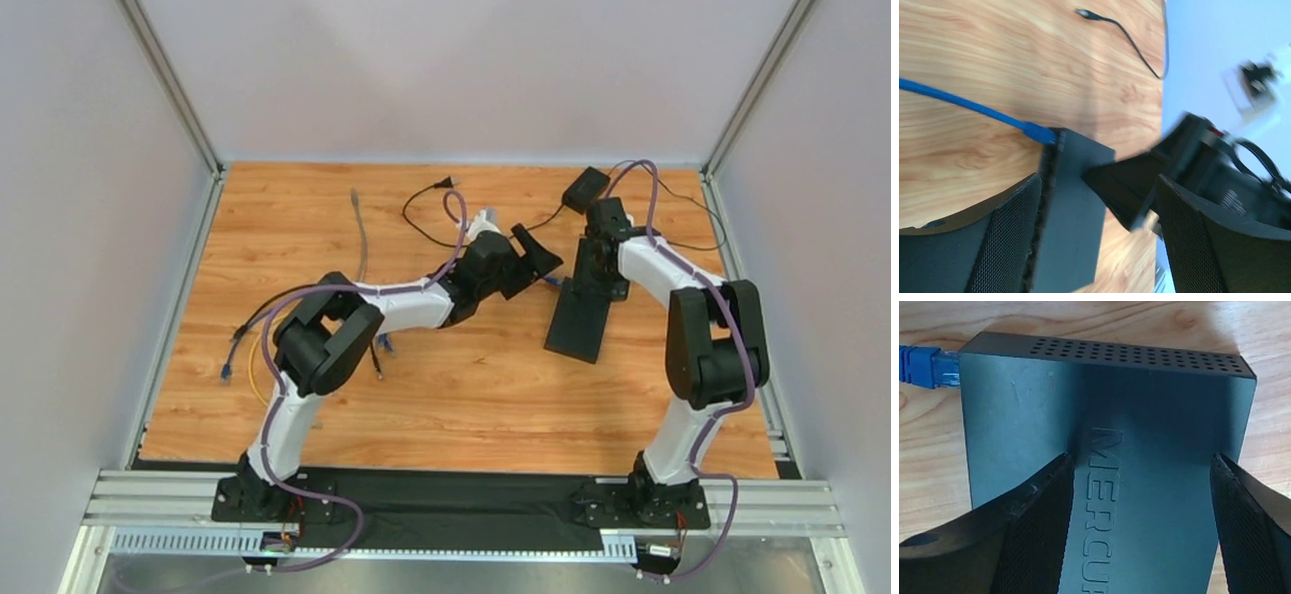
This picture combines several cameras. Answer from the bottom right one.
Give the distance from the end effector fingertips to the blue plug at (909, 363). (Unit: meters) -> ~0.089 metres
